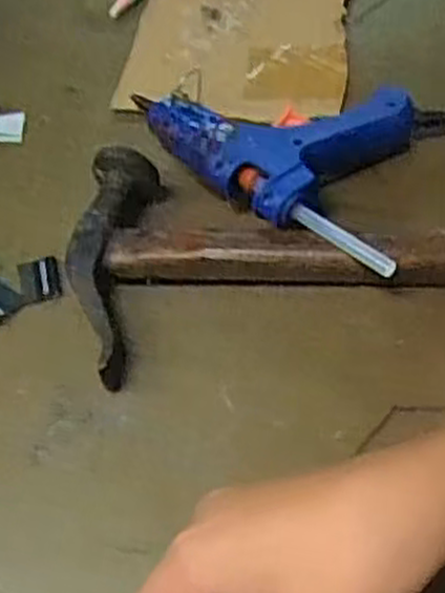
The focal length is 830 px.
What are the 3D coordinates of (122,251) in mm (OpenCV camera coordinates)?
(-46, -20, 390)

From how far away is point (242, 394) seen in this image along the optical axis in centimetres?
35.6

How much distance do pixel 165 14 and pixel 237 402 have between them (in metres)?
0.277

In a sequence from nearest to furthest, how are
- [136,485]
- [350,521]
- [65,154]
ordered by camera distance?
[350,521] < [136,485] < [65,154]

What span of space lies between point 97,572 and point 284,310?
0.144 metres

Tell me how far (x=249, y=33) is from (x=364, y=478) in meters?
0.330

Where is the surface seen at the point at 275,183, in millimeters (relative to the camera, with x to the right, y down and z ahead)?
(25, -52, 389)

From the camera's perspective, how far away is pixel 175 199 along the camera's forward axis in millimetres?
439

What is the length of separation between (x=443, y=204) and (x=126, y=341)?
0.553 feet

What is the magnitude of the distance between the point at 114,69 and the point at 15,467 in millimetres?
253

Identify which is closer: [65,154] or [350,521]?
[350,521]

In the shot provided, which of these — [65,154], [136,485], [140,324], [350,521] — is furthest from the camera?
[65,154]

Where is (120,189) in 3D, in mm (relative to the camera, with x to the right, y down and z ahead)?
(-49, -51, 407)

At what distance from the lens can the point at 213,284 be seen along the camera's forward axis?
39.4 centimetres

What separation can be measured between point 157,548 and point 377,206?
7.83 inches

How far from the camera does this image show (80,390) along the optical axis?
367 mm

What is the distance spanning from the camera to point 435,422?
1.110 ft

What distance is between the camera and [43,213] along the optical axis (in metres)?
0.437

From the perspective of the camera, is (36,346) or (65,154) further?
(65,154)

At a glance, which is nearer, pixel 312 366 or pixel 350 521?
pixel 350 521

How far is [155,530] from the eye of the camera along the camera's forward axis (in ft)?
1.062

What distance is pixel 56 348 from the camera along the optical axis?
0.382 meters

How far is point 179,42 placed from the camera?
50.2cm
